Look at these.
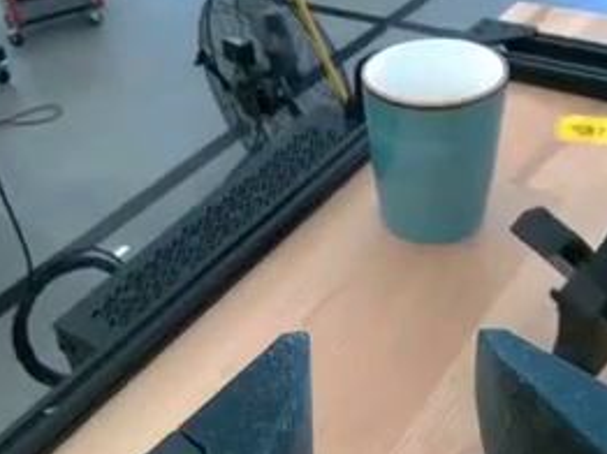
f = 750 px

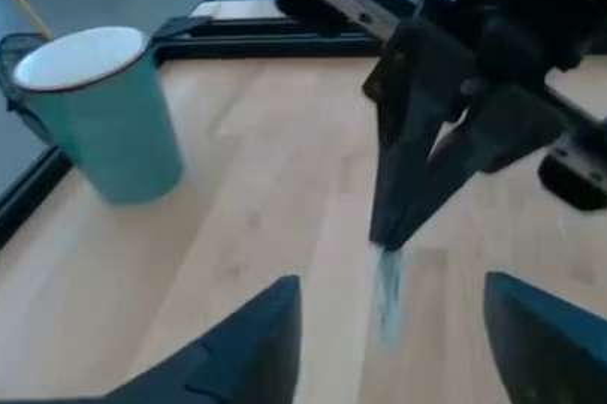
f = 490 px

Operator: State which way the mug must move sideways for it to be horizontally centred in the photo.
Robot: right
